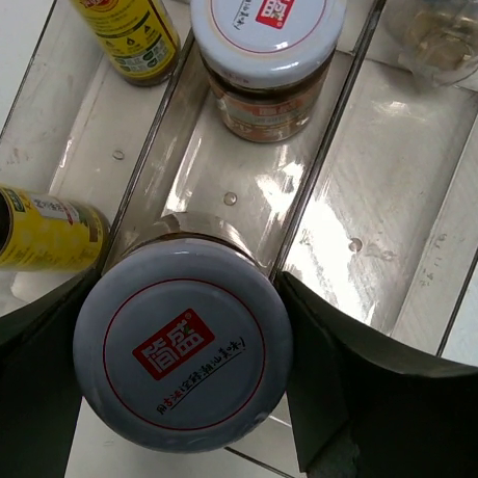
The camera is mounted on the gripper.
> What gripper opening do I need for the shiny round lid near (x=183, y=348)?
5.6 cm
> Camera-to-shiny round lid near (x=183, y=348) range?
10.3 cm
